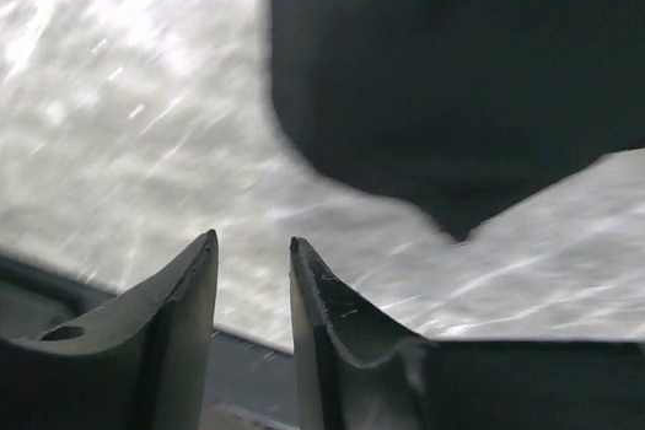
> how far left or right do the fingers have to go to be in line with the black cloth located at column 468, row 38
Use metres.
right 0.063 metres
